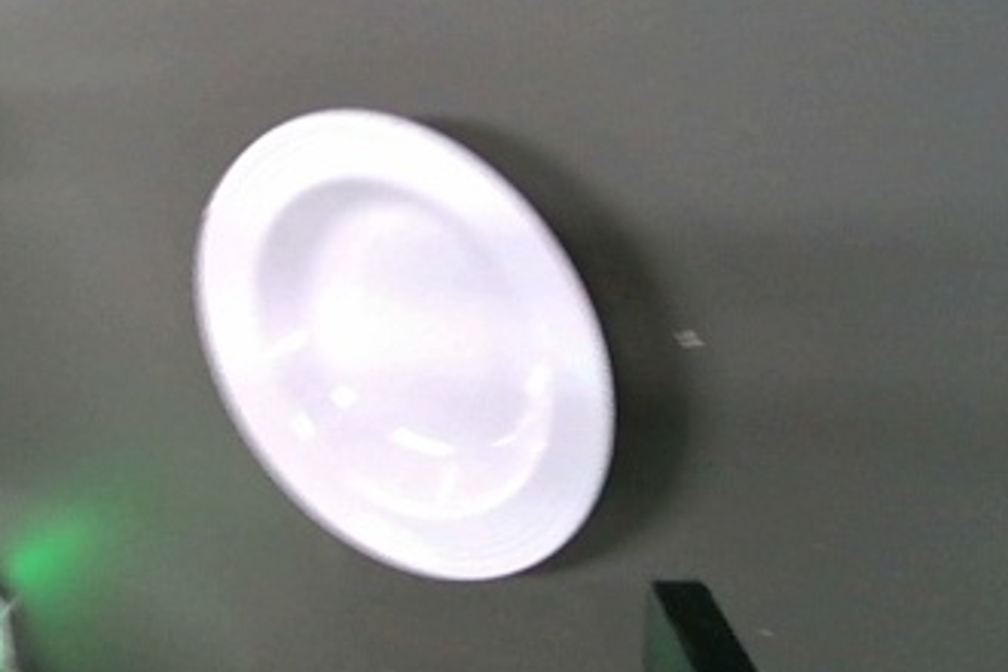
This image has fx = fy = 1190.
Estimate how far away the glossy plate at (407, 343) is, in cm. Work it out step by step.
Real size ≈ 21.8 cm
Edge pixels: (292, 120), (519, 573)
Size in pixels = √((519 − 292)² + (573 − 120)²) = 507 px
Depth = focal length × real size / size in pixels = 1190 × 21.8 / 507 = 51.2 cm
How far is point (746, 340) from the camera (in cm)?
44.5
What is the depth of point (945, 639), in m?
0.430
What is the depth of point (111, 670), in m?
0.819
